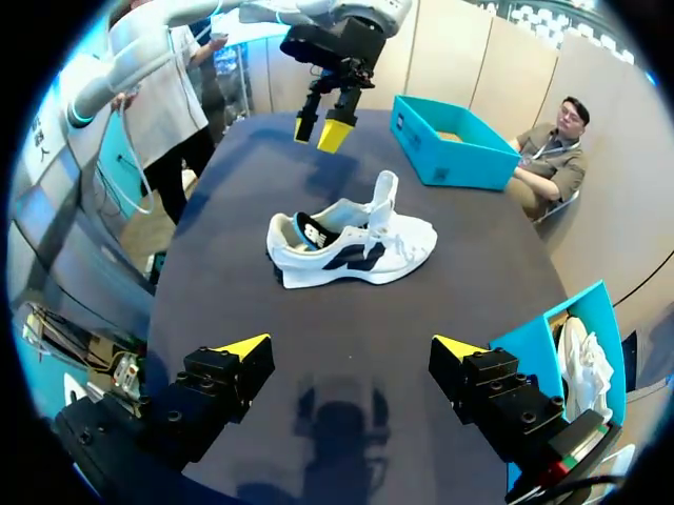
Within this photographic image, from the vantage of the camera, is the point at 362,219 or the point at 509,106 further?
the point at 509,106

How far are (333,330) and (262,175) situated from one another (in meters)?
0.444

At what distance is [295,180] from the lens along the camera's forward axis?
0.520 m

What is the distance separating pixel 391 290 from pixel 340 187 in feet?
0.911

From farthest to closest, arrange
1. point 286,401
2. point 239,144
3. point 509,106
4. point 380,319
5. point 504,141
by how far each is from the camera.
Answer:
1. point 509,106
2. point 239,144
3. point 504,141
4. point 380,319
5. point 286,401

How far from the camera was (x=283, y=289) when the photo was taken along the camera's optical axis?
1.190ft

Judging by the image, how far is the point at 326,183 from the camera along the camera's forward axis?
0.517 m

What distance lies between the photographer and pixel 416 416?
0.851 feet

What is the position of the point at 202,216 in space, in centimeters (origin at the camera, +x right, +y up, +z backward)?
(-36.4, 10.4, -44.8)

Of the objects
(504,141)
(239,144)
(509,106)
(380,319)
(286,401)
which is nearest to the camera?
(286,401)

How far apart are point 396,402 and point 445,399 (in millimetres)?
81

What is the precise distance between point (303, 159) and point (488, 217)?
527 mm

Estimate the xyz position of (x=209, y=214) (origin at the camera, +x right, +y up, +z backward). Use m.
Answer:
(-0.347, 0.108, -0.452)

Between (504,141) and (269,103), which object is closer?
(504,141)

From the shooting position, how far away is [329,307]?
13.83 inches

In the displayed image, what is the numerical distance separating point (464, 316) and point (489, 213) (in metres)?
0.316

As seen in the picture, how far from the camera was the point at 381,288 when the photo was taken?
0.374m

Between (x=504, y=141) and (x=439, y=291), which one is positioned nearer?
(x=439, y=291)

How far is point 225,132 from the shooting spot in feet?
5.866

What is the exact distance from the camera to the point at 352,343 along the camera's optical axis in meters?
0.321

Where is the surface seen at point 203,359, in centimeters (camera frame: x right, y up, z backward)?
(-5.4, -3.7, -6.1)

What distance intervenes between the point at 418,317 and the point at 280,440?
0.972ft

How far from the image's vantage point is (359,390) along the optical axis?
0.282 m
